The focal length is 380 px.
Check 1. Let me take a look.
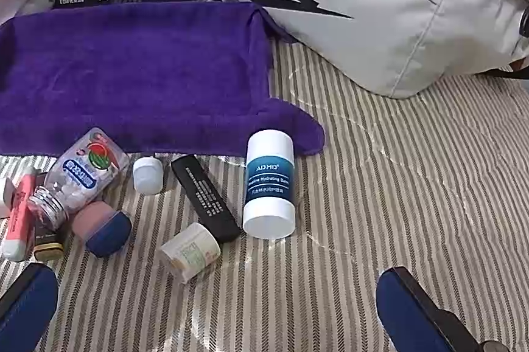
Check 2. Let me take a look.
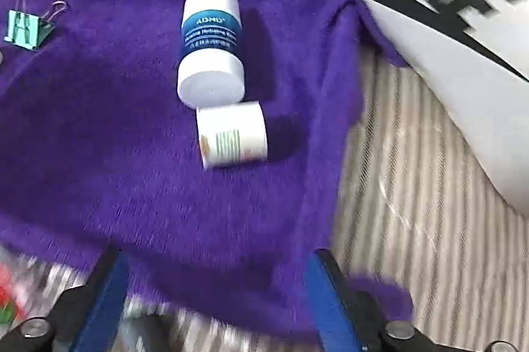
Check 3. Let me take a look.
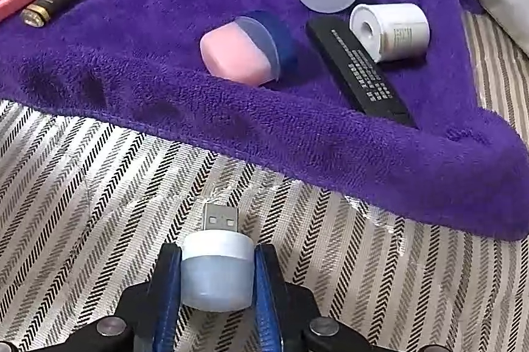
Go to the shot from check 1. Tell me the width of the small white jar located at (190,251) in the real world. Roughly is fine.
approx. 3 cm
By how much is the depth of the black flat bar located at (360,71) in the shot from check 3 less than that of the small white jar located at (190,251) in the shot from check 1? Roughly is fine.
8 cm
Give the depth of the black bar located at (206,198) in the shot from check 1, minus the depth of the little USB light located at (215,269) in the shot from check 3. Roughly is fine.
17 cm
